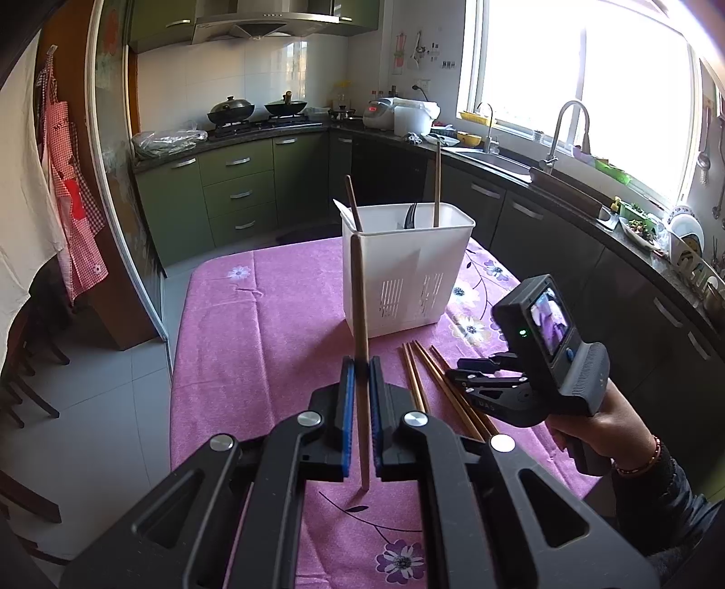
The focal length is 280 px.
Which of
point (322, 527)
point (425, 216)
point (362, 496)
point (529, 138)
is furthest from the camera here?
point (529, 138)

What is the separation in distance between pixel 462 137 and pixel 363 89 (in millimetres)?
1120

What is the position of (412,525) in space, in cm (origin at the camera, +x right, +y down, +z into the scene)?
(4.9, 21.1, 19.0)

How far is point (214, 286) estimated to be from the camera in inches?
16.99

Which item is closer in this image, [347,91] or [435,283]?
[435,283]

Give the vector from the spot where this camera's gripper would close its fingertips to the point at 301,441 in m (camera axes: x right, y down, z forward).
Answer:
(-0.016, 0.006, -0.060)

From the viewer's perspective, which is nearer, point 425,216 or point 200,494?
point 200,494

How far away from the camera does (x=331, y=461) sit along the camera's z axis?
67mm

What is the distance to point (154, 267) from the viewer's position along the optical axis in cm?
138.4

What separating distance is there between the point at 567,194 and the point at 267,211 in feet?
5.658

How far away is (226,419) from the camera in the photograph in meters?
0.263

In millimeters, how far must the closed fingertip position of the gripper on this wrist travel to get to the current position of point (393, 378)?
204

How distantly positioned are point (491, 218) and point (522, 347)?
0.905 m

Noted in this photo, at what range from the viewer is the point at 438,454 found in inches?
2.52

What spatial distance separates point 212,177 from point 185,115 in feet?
2.231

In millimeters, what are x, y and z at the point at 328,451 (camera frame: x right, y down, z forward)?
(-9, 44, 70)

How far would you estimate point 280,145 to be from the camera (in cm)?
153.6

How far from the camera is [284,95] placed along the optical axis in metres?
1.385

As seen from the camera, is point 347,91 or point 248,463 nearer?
point 248,463

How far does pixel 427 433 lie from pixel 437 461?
1.1 centimetres

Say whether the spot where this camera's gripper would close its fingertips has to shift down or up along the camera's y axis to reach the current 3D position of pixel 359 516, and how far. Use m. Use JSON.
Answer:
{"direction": "down", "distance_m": 0.167}

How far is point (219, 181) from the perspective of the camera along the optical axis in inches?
57.05

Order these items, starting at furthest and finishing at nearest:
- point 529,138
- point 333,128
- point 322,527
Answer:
1. point 333,128
2. point 529,138
3. point 322,527

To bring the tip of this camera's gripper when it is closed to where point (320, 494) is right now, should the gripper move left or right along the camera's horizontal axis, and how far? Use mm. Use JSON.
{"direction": "left", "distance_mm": 37}

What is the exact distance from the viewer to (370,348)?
354 mm

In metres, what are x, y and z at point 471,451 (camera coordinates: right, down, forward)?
(0.034, 0.047, 0.071)

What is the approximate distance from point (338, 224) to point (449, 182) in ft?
3.692
